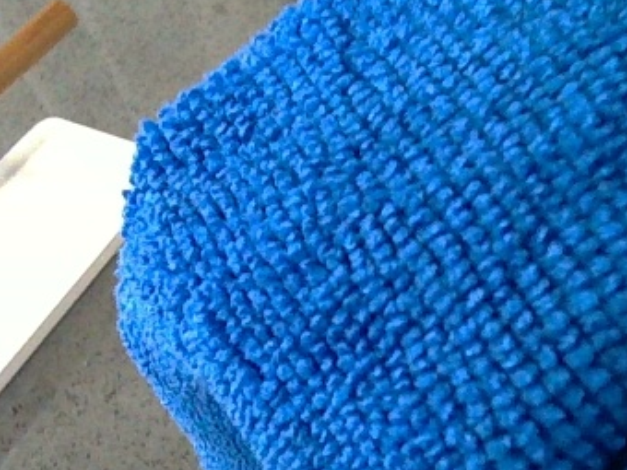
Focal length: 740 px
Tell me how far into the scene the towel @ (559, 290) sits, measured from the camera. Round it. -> 0.06 m
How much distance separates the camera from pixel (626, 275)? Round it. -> 0.05 m
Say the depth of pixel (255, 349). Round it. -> 0.07 m
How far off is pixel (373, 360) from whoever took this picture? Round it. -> 0.06 m
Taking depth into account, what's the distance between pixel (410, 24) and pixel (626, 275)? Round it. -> 0.03 m
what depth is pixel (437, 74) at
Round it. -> 0.07 m
